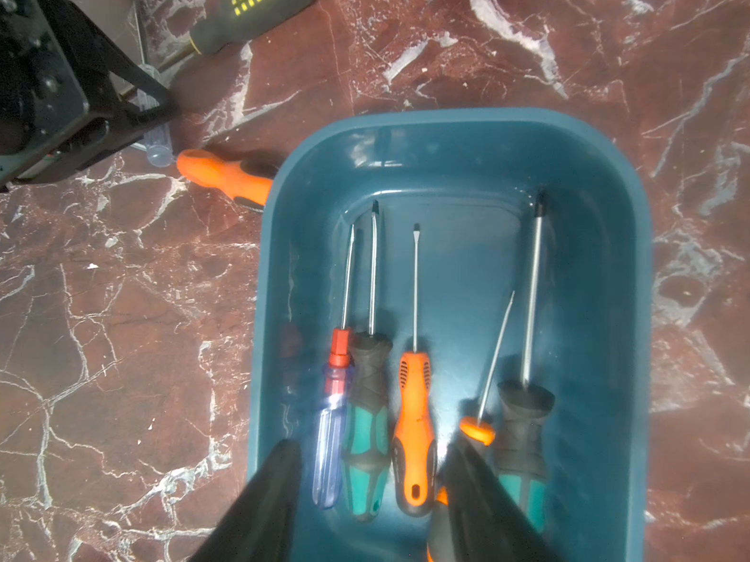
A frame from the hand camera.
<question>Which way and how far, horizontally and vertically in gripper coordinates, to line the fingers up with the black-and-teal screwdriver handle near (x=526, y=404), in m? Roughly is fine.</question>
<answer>right by 0.08 m, then down by 0.04 m</answer>
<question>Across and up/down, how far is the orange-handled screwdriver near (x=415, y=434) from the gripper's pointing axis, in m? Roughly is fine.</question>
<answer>right by 0.02 m, then down by 0.07 m</answer>
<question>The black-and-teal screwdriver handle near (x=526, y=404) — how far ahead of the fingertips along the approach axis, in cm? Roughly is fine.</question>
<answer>6 cm</answer>
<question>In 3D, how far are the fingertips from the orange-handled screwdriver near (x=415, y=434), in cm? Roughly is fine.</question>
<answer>10 cm</answer>
